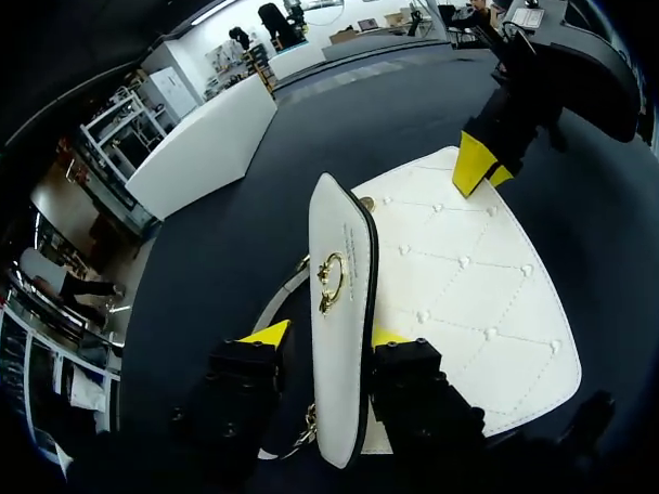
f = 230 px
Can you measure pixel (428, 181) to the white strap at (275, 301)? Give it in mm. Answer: 180 mm
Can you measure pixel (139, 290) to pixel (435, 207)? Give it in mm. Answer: 528 mm
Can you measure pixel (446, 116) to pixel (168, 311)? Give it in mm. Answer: 551 mm
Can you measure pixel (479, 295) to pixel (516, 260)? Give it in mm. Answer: 33 mm
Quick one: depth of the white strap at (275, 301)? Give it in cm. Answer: 22.2 cm
